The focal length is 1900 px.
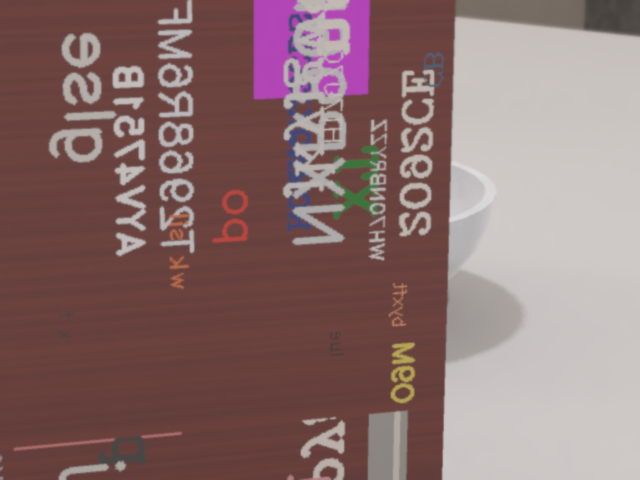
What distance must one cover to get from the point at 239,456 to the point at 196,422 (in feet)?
0.037

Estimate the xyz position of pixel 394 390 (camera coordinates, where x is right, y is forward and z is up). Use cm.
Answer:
(1.4, 36.2, -2.9)

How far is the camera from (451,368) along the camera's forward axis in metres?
0.501

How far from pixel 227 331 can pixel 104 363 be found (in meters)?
0.023

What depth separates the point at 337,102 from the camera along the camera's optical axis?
34.3 centimetres

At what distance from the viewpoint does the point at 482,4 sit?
5.108m

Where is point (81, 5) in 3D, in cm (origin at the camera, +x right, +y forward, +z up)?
(-4.1, 32.6, 4.0)

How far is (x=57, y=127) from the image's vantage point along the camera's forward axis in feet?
1.083

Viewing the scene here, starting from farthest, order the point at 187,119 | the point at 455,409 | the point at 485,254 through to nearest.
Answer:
1. the point at 485,254
2. the point at 455,409
3. the point at 187,119

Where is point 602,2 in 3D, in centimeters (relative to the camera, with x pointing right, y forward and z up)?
(78.0, 524.6, 65.6)

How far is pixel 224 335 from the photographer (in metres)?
0.349

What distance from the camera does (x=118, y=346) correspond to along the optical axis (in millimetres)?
344

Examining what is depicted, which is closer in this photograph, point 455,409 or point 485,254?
point 455,409

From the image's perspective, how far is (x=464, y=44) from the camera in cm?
100.4

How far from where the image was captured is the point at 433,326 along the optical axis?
36.0 cm

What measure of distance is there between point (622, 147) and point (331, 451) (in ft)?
1.401

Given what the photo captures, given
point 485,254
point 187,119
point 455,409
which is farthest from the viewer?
point 485,254

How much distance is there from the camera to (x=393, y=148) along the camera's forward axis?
1.144 feet

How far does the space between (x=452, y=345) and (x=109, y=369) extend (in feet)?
0.625

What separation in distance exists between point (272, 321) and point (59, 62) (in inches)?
2.47

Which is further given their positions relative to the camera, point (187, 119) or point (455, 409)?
point (455, 409)

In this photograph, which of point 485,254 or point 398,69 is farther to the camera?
point 485,254

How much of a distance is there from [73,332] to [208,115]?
0.046m
